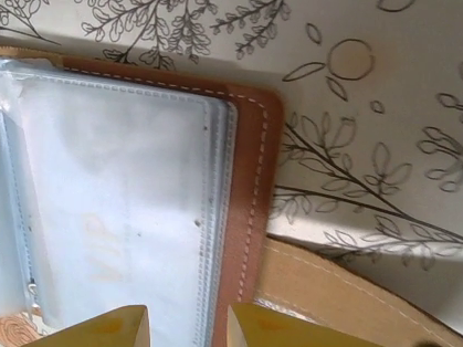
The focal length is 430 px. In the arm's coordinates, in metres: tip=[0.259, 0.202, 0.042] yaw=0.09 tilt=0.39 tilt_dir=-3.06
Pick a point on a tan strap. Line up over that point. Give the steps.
Tan strap: at (298, 281)
Spot straight below the gripper: (225, 251)
Gap right in the picture ~ 0.019 m
Gap up in the picture ~ -0.008 m
Picture right, in the arm's axes = (cos(yaw), sin(yaw)) = (cos(0.09), sin(0.09)) = (0.996, 0.090)
Picture up, in the arm's axes = (-sin(yaw), cos(yaw)) = (-0.090, 0.996)
Move = gap right * picture right + gap up * picture up = 0.019 * (0.996, 0.090) + (-0.008) * (-0.090, 0.996) = (0.020, -0.006) m
Goal = tip + move = (0.259, 0.202) + (0.020, -0.006) = (0.279, 0.196) m
Length of the move = sqrt(0.020**2 + (-0.006)**2) = 0.021 m
Lined up to begin with (within 0.02 m)? 0.021 >= 0.02, so no
